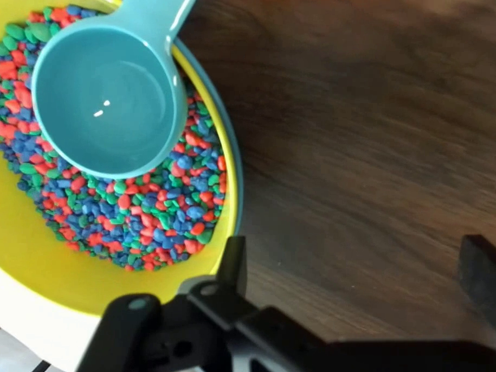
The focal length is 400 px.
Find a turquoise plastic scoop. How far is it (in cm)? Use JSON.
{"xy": [107, 85], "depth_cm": 17.9}
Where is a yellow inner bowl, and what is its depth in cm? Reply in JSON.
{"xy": [73, 278], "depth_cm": 24.0}
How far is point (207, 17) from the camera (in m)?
0.219
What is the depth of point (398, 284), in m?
0.257
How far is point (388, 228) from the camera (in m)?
0.243
